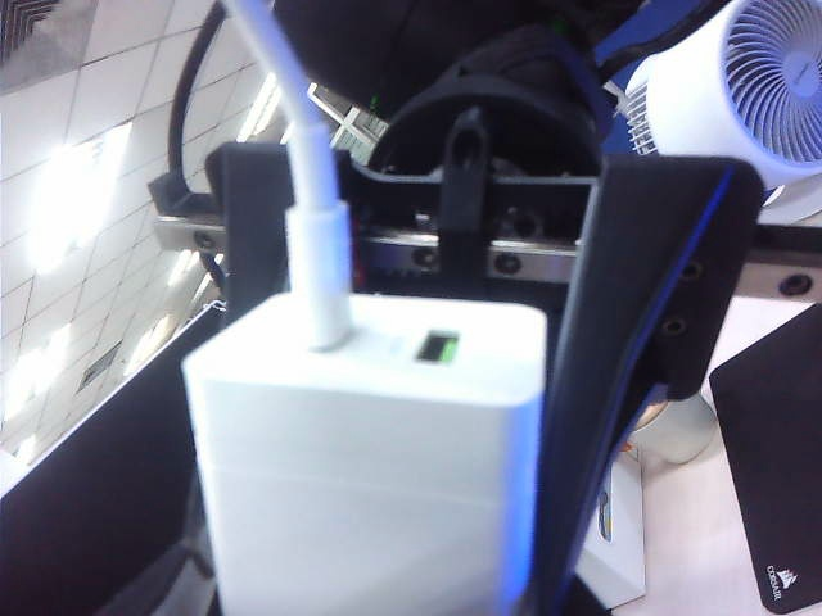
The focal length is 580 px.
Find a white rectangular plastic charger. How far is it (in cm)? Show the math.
Location: (369, 465)
Opposite edges: (198, 455), (536, 455)
Size in the image = 536 − 198 = 338 px
Physical size ≈ 4.2 cm
Depth = focal length × physical size ÷ size in the image = 580 × 4.2 ÷ 338 = 7.2 cm
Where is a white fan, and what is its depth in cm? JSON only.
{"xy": [735, 93], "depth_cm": 55.1}
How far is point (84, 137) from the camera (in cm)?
300.0
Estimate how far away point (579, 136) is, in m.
0.139
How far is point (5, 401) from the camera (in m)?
3.524
